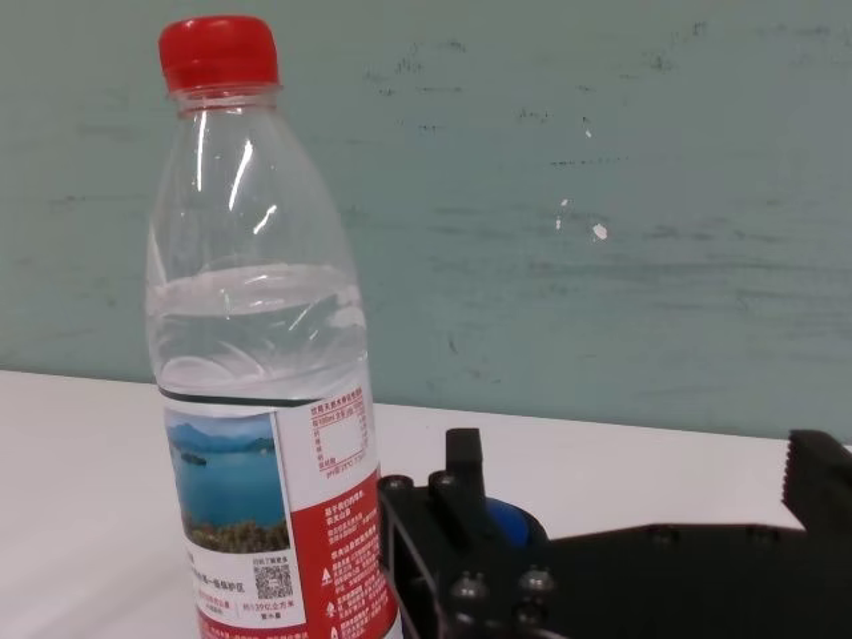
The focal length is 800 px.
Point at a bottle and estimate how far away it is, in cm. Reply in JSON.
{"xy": [256, 316], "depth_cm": 22.0}
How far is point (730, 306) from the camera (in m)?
0.462
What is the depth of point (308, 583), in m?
0.234
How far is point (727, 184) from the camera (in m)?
0.444
